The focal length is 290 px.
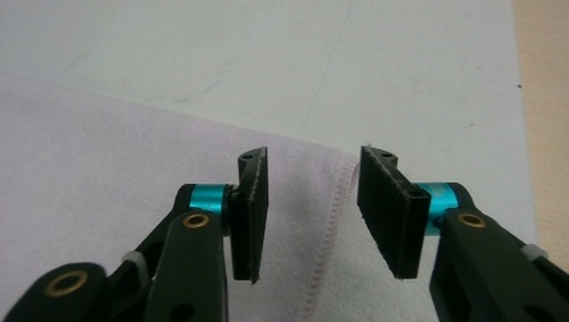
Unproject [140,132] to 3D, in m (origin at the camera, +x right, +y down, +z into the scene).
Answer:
(-0.094, -0.019, 0.189)

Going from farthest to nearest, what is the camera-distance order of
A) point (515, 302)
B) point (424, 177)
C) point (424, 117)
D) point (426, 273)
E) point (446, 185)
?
point (424, 117) > point (424, 177) > point (426, 273) > point (446, 185) > point (515, 302)

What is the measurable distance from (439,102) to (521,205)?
0.074 metres

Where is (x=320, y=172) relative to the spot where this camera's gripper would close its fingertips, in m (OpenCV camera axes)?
(0.011, 0.000, 0.048)

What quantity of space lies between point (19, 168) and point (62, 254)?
7.7 cm

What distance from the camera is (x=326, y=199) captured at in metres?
0.151

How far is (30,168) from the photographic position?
0.180 m

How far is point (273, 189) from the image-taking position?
6.17 inches

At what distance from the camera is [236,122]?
18.7 centimetres

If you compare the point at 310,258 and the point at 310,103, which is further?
the point at 310,103

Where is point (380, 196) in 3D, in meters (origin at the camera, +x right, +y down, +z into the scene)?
(0.028, 0.011, 0.086)

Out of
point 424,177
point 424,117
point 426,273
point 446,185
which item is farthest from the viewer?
point 424,117

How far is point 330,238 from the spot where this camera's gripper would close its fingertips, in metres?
0.043

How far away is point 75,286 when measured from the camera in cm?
5.1

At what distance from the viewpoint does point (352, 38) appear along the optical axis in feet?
0.745

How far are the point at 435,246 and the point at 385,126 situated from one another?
0.080m

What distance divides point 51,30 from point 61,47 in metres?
0.039

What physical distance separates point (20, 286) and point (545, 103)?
0.325 metres

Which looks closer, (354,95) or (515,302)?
(515,302)

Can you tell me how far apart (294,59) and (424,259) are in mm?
160

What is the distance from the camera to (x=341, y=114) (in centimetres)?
18.3

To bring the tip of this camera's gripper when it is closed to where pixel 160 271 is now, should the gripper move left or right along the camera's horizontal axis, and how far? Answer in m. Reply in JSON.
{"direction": "left", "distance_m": 0.032}

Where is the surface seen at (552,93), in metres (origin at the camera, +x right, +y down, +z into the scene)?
(0.188, -0.047, 0.203)

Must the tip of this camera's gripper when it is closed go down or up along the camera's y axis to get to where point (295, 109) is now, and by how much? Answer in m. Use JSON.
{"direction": "up", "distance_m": 0.040}

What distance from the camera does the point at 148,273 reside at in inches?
2.59

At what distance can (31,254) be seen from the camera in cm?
14.7

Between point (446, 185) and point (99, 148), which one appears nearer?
point (446, 185)
